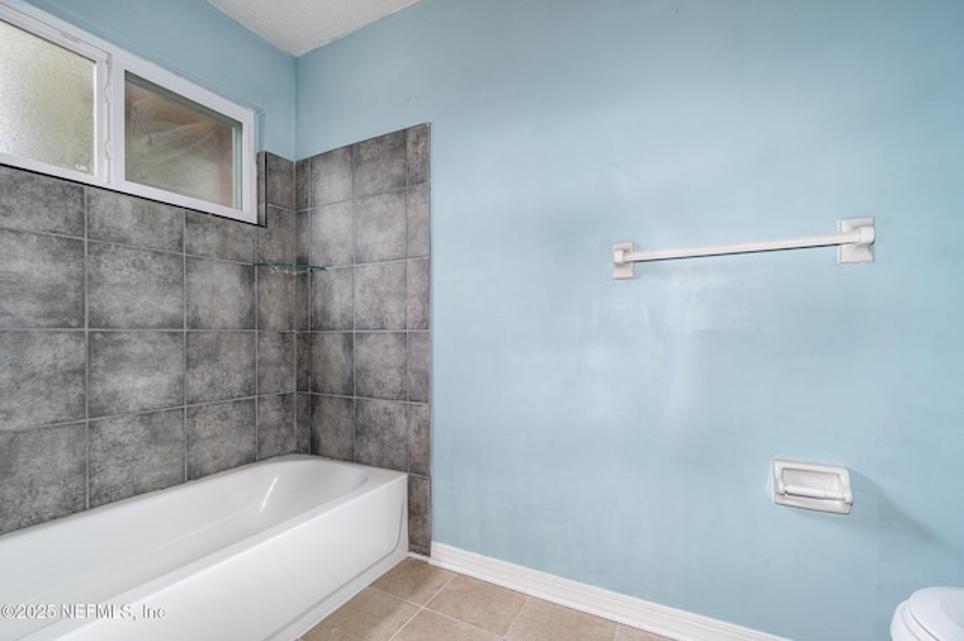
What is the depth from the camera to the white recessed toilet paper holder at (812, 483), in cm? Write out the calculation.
Edge pixels: (771, 481), (852, 492)
Physical size across the line of sight ~ 22.4 cm
Apparent size = sqrt((852 - 771)**2 + (492 - 481)**2) = 82 px
Focal length ~ 390 px
Depth = focal length * physical size / apparent size = 390 * 22.4 / 82 = 106.5 cm
